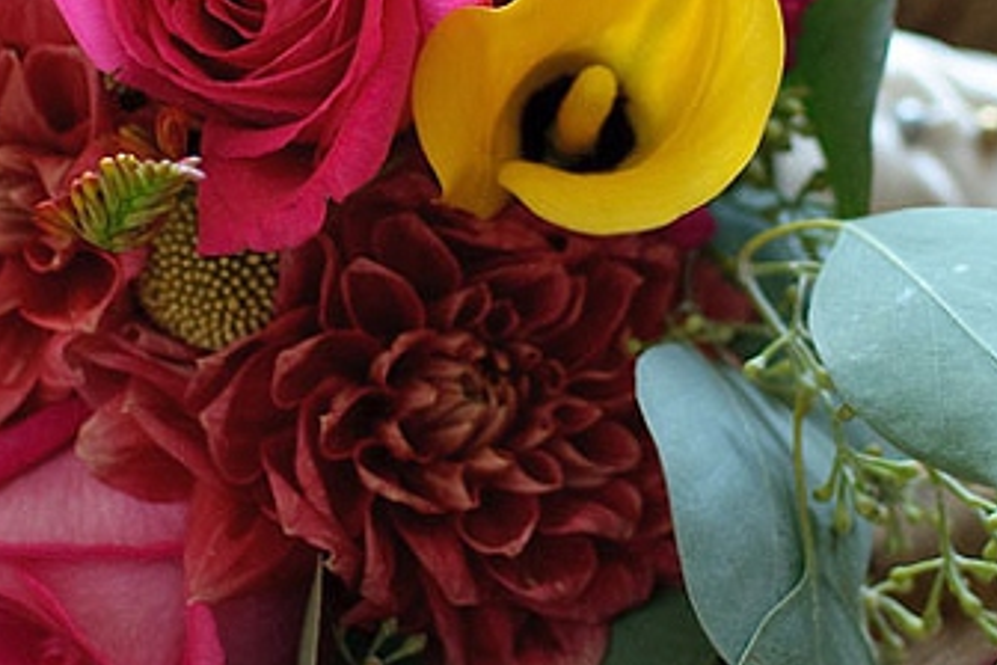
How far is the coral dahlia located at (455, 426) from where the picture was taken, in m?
0.308 meters.
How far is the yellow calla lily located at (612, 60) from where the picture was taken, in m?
0.308 meters.
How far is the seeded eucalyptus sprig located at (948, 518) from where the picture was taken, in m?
0.314 meters.
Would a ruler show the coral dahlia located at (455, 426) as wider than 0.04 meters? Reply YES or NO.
YES.
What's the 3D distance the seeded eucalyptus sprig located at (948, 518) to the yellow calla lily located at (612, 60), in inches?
3.0 inches.
